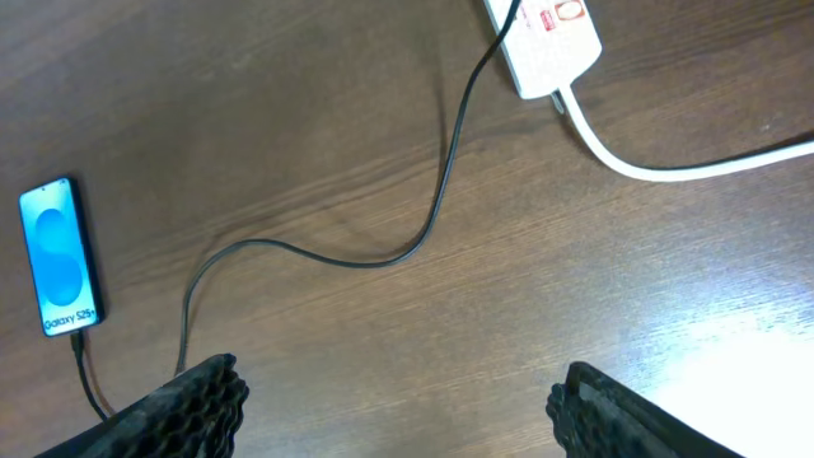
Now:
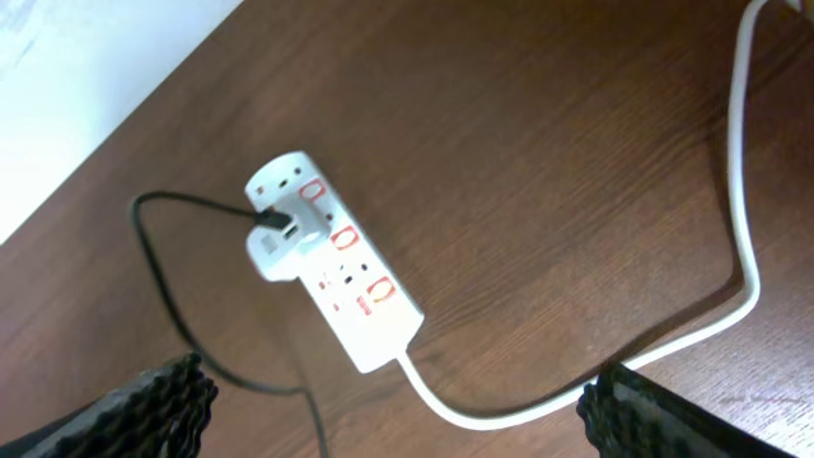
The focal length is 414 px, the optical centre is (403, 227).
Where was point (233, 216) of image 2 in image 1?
out of view
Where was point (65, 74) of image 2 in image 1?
out of view
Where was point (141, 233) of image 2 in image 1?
out of view
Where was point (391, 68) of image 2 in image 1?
out of view
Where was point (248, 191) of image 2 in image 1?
out of view
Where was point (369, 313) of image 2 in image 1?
[550, 29]
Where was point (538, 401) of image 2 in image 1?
[689, 167]
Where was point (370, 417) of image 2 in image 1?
[504, 147]
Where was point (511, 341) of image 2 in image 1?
[682, 104]
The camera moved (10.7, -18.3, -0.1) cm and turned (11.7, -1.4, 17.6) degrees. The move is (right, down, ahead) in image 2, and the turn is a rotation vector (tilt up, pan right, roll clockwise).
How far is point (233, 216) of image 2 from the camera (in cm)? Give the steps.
Same point in image 1: out of view, so can't triangulate
Estimated depth ≈ 42.1 cm
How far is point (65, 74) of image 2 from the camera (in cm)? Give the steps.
Same point in image 1: out of view, so can't triangulate
Estimated depth ≈ 40.5 cm
